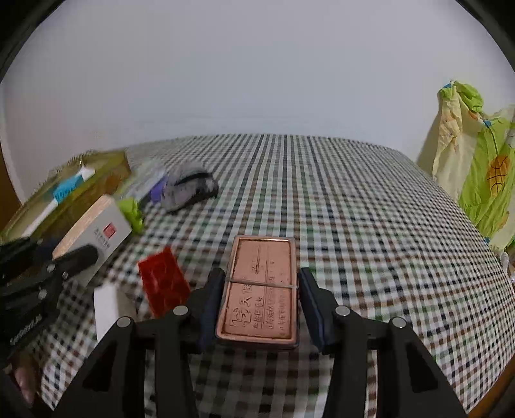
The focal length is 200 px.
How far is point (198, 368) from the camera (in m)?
0.10
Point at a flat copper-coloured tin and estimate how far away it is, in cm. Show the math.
Location: (261, 286)
Opposite edges: (226, 285), (297, 294)
Span in pixels = √((297 − 226)² + (294 − 285)²) = 72 px
Physical span ≈ 4.1 cm
Distance = focal length × physical span / span in pixels = 200 × 4.1 / 72 = 11.4 cm
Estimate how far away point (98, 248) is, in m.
0.14
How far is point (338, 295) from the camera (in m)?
0.14
